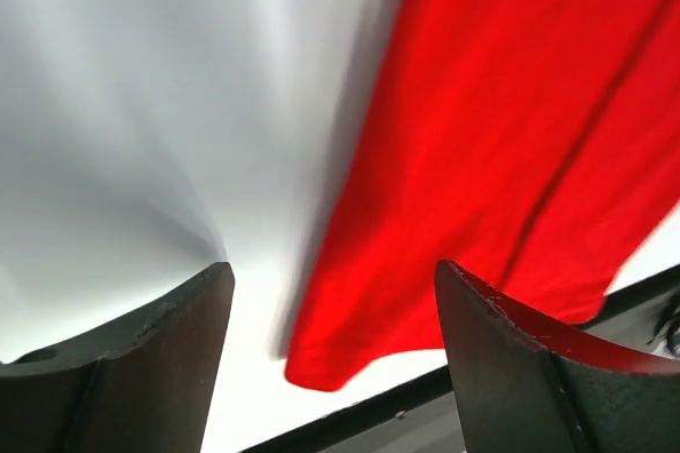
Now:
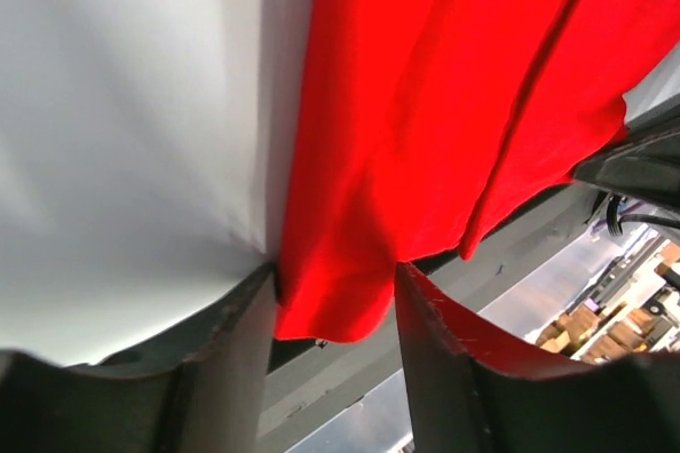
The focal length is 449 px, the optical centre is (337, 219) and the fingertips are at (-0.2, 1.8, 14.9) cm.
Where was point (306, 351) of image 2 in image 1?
[385, 422]
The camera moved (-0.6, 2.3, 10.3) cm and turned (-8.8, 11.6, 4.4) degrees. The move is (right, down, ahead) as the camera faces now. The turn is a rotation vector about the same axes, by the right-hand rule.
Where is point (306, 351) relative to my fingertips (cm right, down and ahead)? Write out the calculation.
In image 1: (385, 422)
Lens distortion: small
With the camera's turn undone = (385, 422) rotated by (8.8, -11.6, -4.4) degrees = (306, 342)
Parallax in y = 342 - 351 = -9 px, too small to triangulate
Depth: about 20.7 cm
Right of the camera = (x - centre x) * depth / focal length = (306 - 337) * 20.7 / 449 = -1.4 cm
Down from the camera = (y - centre y) * depth / focal length = (351 - 219) * 20.7 / 449 = 6.1 cm
From the fingertips = (right, down, depth) - fingertips = (-1.4, 6.1, 20.7) - (-0.2, 1.8, 14.9) = (-1.2, 4.3, 5.8) cm
Between the fingers? no
